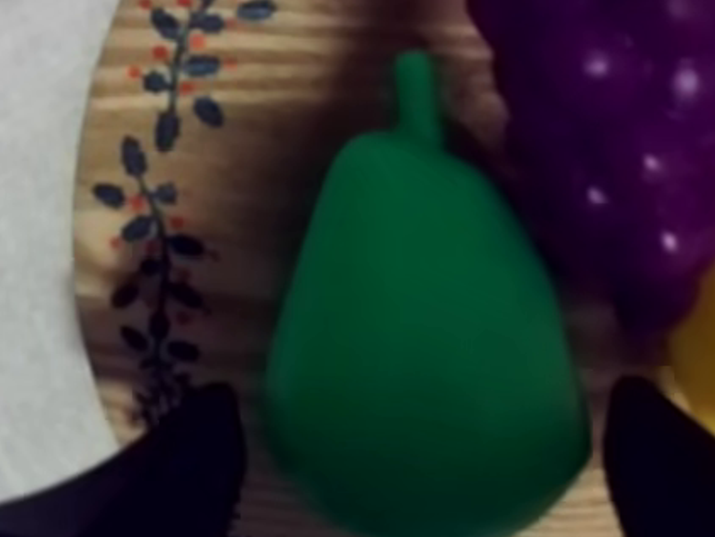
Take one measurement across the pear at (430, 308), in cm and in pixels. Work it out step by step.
True span ≈ 5.4 cm
Edge pixels: (264, 399), (534, 252)
Span in the image = √((534 − 264)² + (399 − 252)²) = 307 px
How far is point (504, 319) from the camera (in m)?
0.106
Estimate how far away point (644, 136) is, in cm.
9.8
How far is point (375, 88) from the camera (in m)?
0.130
